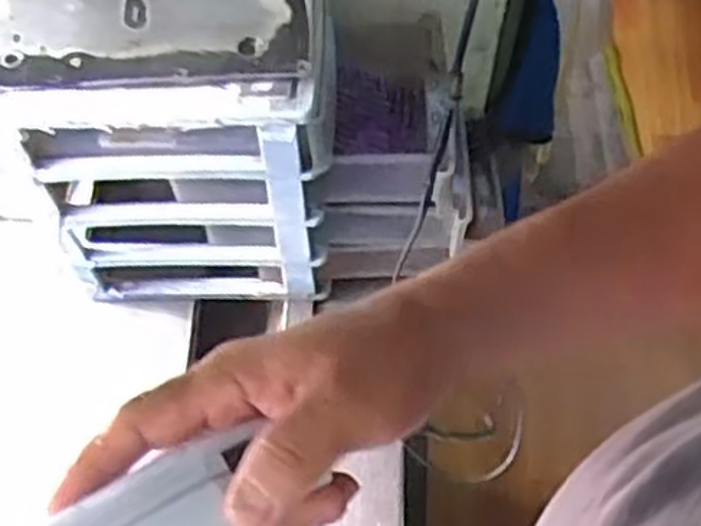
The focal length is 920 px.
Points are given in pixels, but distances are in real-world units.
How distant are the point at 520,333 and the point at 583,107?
1.455m

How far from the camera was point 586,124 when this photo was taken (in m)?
1.729

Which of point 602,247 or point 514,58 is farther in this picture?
point 514,58

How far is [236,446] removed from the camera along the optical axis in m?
0.318

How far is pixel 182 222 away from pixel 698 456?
1.526 feet

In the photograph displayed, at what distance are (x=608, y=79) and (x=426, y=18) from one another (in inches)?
45.95

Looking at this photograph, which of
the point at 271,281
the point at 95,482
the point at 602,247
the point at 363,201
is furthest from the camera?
the point at 271,281

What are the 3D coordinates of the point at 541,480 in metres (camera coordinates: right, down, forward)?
(0.284, 0.322, 1.354)

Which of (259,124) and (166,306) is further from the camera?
(166,306)

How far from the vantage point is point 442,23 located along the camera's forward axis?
720 millimetres

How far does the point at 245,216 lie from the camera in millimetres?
701

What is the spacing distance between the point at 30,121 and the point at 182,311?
265 millimetres

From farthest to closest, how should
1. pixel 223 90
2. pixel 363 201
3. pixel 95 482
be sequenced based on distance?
pixel 363 201
pixel 223 90
pixel 95 482

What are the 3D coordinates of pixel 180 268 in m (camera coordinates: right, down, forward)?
(-0.143, 0.005, 0.780)

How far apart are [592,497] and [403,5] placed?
1.455ft

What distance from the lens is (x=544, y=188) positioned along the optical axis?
1800mm

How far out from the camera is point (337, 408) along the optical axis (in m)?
0.300

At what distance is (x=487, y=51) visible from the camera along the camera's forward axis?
0.783 meters

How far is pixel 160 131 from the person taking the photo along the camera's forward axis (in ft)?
1.969

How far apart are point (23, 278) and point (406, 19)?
1.379 feet

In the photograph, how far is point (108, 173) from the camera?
658mm

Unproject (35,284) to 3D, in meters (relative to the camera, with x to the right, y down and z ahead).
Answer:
(-0.288, 0.020, 0.846)
